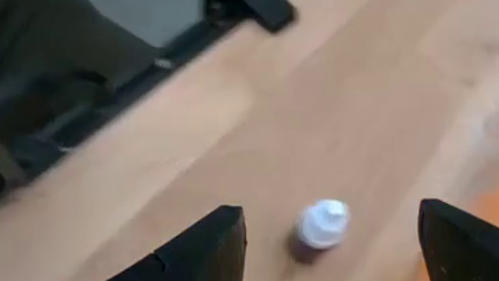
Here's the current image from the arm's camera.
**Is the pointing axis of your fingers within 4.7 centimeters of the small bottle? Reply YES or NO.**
YES

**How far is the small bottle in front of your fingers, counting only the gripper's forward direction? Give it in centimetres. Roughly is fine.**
5 centimeters

